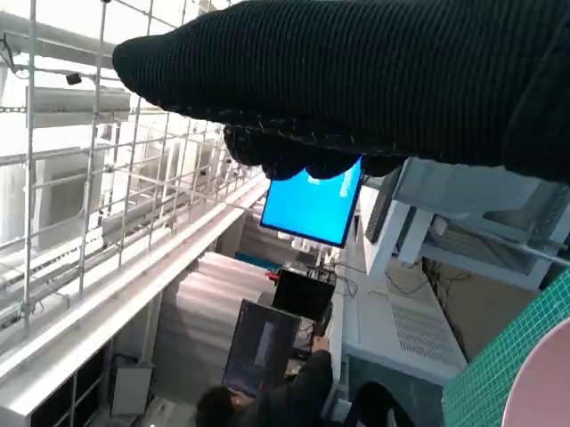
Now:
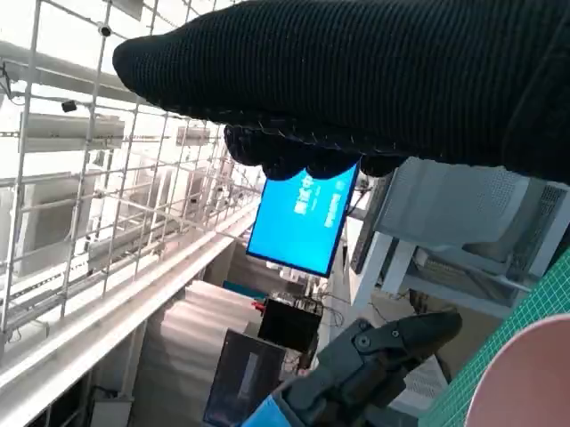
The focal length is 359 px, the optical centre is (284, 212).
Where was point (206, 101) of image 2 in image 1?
on the gripper
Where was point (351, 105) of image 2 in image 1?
on the gripper
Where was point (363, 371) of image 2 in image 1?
moved
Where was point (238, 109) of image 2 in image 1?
on the gripper
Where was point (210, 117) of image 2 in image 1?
on the gripper
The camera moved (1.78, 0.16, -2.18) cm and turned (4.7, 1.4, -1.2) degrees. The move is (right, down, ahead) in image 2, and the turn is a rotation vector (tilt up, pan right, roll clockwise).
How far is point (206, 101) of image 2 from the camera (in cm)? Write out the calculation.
In image 1: it moves with the camera, so can't triangulate
Depth: about 7.5 cm
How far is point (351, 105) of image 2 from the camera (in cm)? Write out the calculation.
In image 1: it moves with the camera, so can't triangulate
Depth: about 6.5 cm
